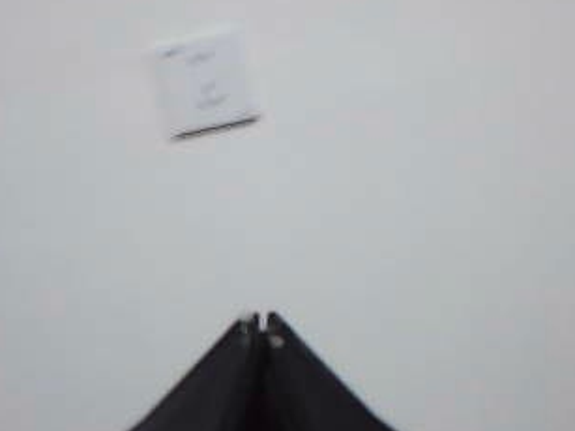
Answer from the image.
Quick one: depth of the wall socket at [206, 81]? Answer in inches. Digits only.
33.5

distance camera point [304, 118]
Answer in inches. Digits only.
33.6

Please determine how far apart point [304, 118] and the wall socket at [206, 81] are. Answer in inches. Digits only.
4.2

Calculate the distance from point [506, 405] to point [351, 205]. Answer in inches. Digits only.
9.8

what depth is point [463, 81] at
Answer in inches. Digits only.
33.9

How far from point [401, 2] is point [463, 81]? Answer in inches. Digits only.
4.0

How much distance separates the camera from point [379, 175]? Answer in inches. Digits only.
33.7

From the camera's point of view, is point [351, 205] more than 20 in away? Return a boolean.
True

